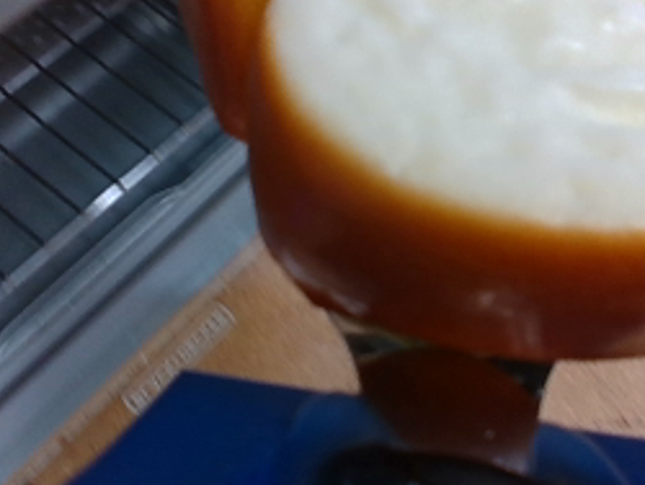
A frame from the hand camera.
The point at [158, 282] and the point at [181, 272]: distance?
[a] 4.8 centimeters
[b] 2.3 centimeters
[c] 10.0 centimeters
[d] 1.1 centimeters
[d]

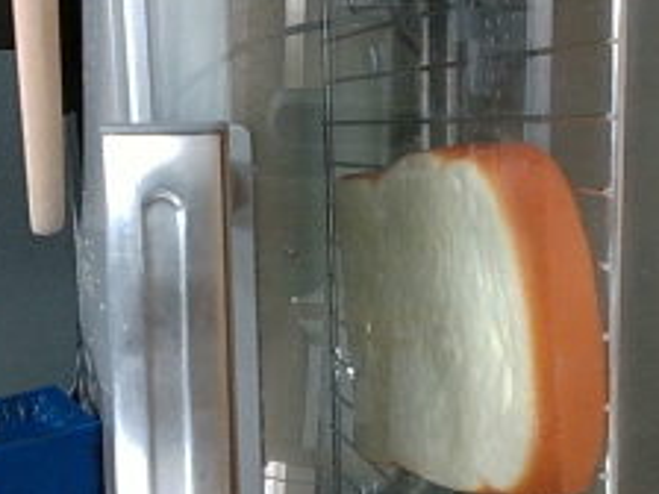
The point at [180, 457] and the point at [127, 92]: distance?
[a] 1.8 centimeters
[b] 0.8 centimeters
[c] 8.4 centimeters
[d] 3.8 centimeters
[c]

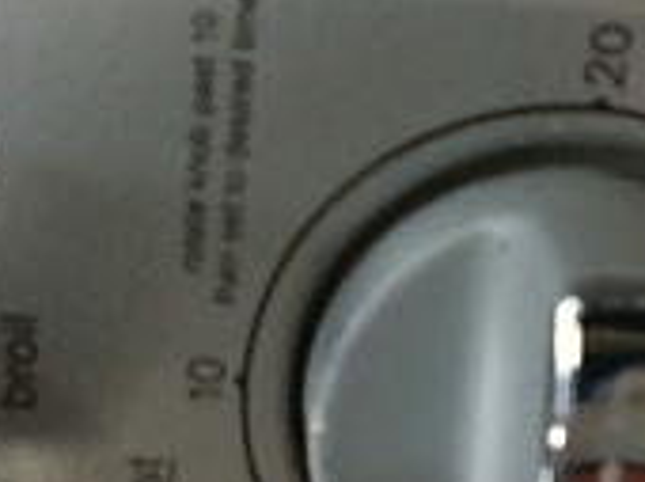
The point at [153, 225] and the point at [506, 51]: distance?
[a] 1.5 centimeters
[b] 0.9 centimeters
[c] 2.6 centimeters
[c]

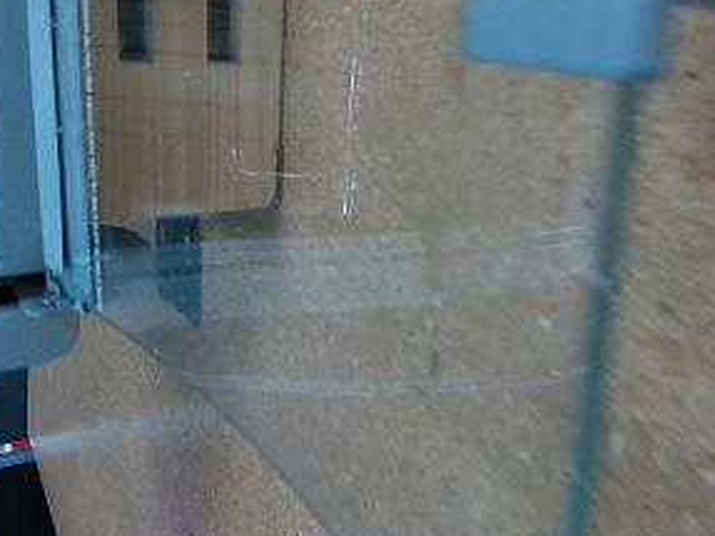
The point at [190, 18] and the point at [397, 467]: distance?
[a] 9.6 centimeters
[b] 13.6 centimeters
[b]

